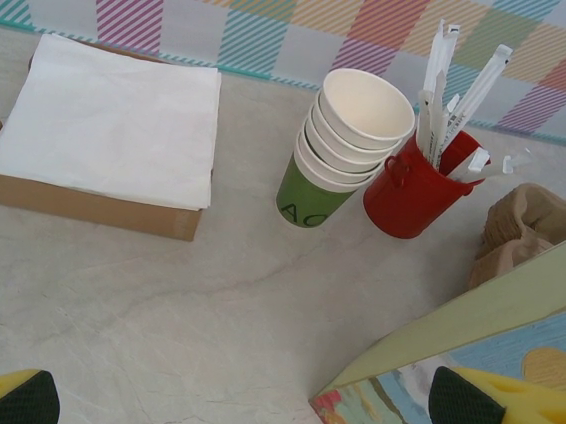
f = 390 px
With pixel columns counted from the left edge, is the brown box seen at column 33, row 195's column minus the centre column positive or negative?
Negative
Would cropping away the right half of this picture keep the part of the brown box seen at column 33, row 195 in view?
Yes
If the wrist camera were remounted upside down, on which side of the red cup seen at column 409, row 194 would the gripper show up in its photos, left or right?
Right
